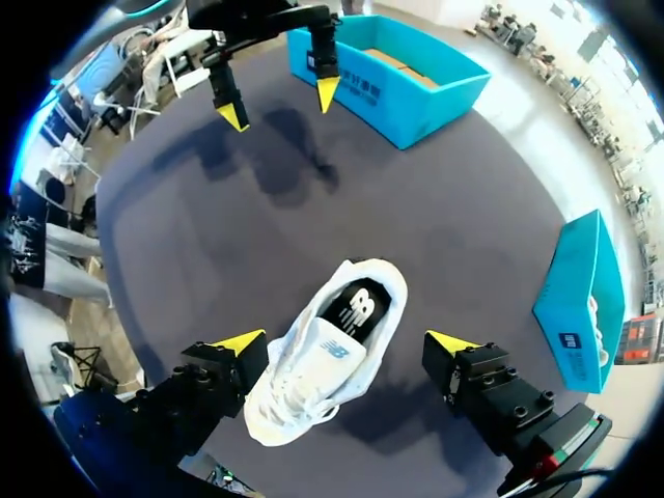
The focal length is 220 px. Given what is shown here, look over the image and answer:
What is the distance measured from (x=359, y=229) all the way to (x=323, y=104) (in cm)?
18.8

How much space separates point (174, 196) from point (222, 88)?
26.5cm

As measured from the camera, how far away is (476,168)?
369 millimetres

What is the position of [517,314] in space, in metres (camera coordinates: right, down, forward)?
(0.321, 0.112, 0.309)

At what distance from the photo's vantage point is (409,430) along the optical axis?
25.5 cm

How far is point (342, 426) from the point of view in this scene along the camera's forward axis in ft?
0.824

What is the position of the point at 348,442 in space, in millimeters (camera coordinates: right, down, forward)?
(2, 288, 245)

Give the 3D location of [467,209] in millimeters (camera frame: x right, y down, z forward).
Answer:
(216, -83, 343)

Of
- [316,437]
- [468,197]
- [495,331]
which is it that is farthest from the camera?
[468,197]

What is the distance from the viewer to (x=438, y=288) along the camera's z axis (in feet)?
1.011

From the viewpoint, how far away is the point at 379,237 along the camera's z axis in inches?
12.51

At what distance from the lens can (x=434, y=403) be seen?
0.268 meters

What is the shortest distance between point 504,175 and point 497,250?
0.195m

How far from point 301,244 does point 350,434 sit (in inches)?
11.80

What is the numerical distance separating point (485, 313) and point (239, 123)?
43.4 cm

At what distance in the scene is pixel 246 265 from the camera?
0.293 meters

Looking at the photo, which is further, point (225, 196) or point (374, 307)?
point (225, 196)

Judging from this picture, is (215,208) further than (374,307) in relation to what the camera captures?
Yes

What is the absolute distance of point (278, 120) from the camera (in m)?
0.355

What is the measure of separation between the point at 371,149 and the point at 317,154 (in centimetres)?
9.5

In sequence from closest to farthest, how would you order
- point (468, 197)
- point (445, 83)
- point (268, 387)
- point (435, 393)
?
point (268, 387) < point (435, 393) < point (468, 197) < point (445, 83)

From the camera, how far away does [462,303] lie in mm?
306

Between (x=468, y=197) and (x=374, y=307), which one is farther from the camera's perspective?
(x=468, y=197)
